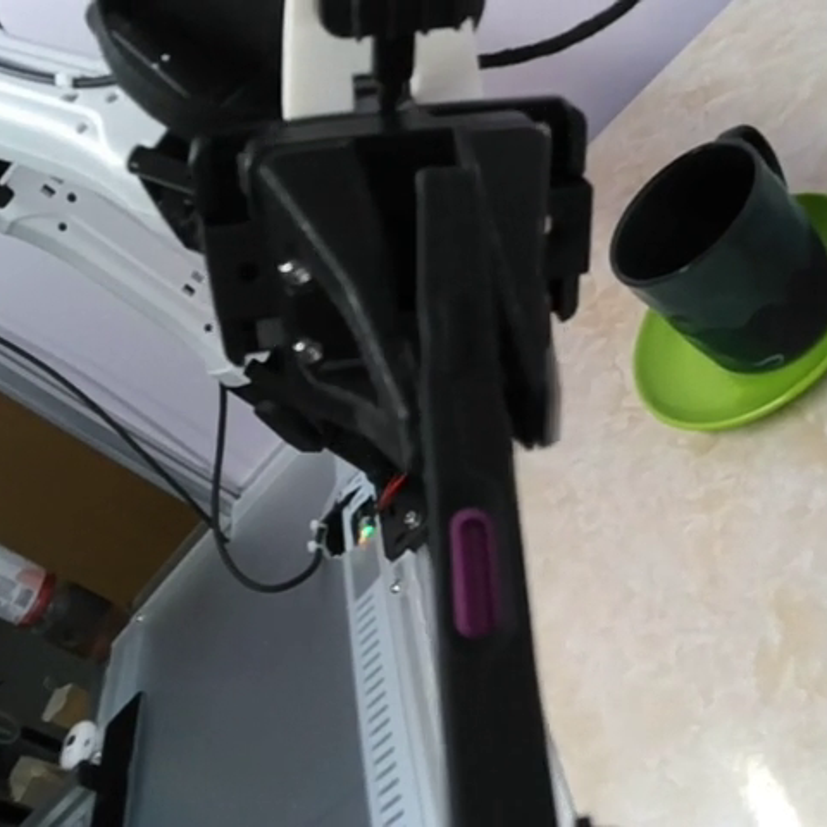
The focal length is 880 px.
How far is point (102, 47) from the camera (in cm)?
25.6
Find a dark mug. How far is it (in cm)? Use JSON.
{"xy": [717, 245], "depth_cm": 36.7}
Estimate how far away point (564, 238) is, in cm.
24.1
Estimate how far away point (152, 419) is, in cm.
84.3
